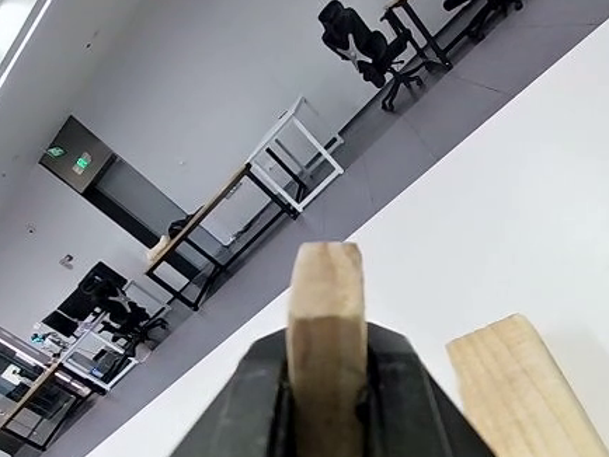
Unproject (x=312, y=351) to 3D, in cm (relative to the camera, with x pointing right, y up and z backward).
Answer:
(0.1, -2.0, -6.8)

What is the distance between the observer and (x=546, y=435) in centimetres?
13.8

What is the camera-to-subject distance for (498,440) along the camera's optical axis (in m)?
0.148

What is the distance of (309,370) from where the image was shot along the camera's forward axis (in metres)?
0.068

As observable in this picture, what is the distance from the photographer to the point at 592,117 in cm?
30.1

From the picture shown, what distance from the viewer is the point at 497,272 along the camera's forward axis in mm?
262

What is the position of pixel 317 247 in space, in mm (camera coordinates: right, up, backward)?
(3, -4, -86)

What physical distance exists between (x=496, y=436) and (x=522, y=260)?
0.136m

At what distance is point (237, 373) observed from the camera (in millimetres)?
72

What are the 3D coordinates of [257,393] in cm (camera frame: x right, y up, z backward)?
(-0.8, -2.6, -6.6)

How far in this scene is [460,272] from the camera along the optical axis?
0.290 metres

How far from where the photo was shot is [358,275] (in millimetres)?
76

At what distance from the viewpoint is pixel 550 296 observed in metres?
0.217

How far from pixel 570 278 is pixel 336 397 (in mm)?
203

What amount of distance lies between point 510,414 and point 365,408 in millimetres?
119

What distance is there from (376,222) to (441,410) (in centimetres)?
40.1

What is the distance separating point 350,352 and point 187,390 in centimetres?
48.7
